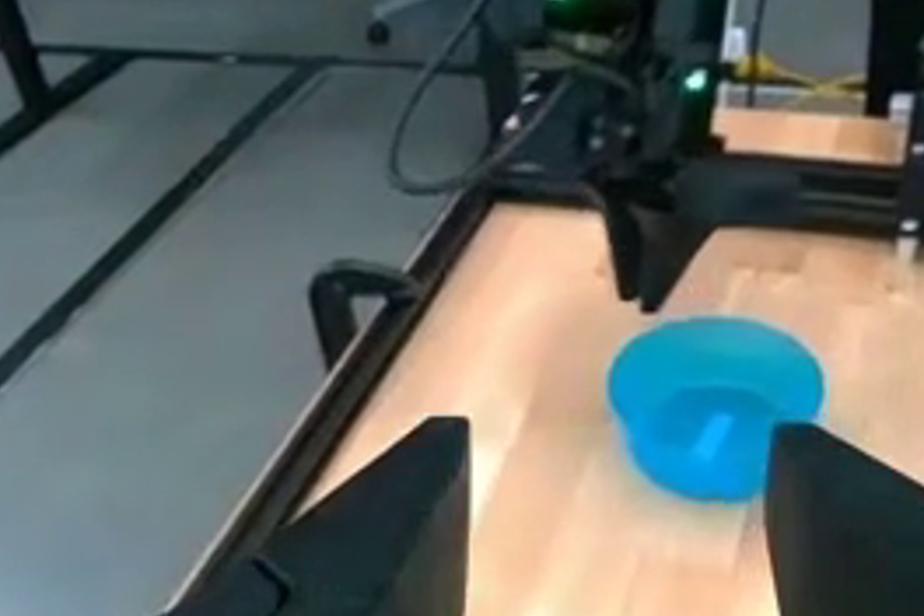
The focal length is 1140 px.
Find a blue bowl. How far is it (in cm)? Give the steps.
Position in the image: (715, 376)
Opposite edges: (614, 409), (820, 409)
Size in pixels = 820 - 614 = 206 px
Actual size ≈ 11.5 cm
Distance from the camera = focal length · actual size / size in pixels = 1140 · 11.5 / 206 = 63.6 cm
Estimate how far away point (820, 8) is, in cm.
296.8
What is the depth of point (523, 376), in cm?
69.8
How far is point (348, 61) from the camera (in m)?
3.134
